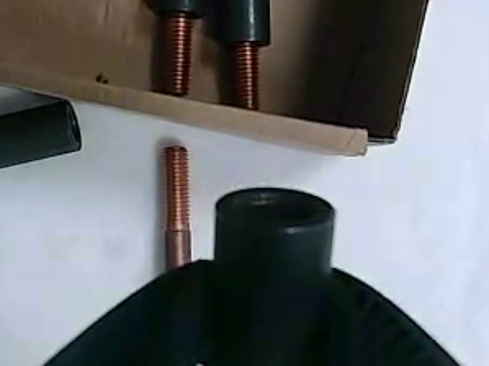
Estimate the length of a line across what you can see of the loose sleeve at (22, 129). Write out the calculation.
True span ≈ 1.8 cm
Edges: (17, 109), (30, 162)
Apparent span = √((30 - 17)² + (162 - 109)²) = 55 px
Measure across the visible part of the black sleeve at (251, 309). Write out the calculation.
True span ≈ 2.2 cm
Edges: (206, 306), (329, 315)
Apparent span = √((329 - 206)² + (315 - 306)²) = 123 px
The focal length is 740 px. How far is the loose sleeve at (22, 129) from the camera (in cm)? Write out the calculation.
Distance = focal length × true span / apparent span = 740 × 1.8 / 55 = 24.2 cm
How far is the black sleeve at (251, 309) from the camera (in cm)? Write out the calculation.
Distance = focal length × true span / apparent span = 740 × 2.2 / 123 = 13.2 cm
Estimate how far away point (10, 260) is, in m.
0.26
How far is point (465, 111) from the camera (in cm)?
26.6
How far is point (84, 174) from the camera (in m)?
0.26
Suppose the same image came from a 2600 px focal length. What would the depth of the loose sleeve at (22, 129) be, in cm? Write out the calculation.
Distance = focal length × true span / apparent span = 2600 × 1.8 / 55 = 85.1 cm
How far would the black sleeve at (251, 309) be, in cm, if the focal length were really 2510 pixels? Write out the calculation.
Distance = focal length × true span / apparent span = 2510 × 2.2 / 123 = 44.9 cm
